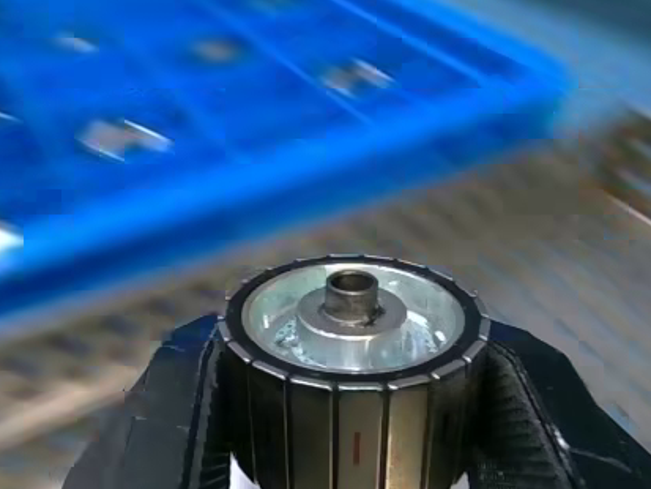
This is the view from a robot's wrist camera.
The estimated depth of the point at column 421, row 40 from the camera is 282 mm.
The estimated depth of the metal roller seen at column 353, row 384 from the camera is 71 mm.
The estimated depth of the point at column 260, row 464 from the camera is 80 mm.
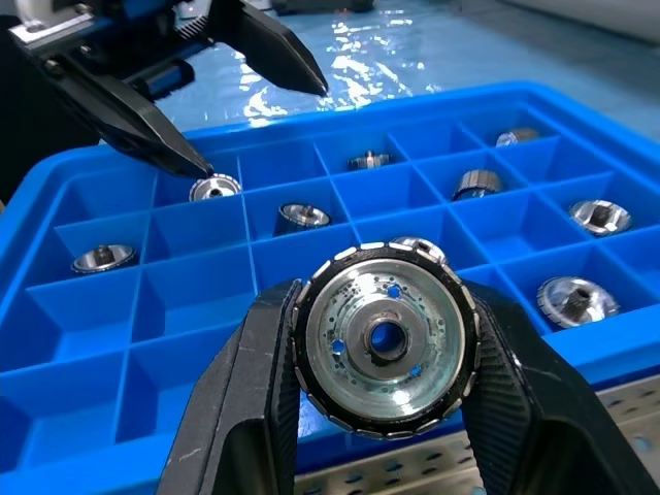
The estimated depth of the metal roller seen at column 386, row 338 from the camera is 81 mm.
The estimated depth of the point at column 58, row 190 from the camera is 256 mm.
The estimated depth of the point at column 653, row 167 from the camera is 218 mm.
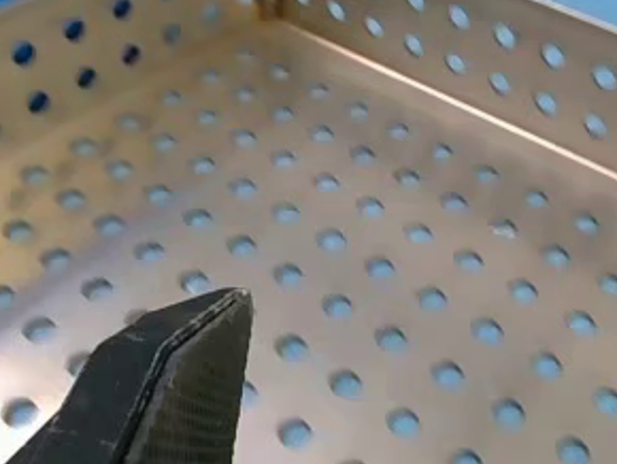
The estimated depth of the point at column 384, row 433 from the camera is 167 mm.
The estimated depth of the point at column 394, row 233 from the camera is 208 mm.
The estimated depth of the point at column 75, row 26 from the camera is 228 mm.
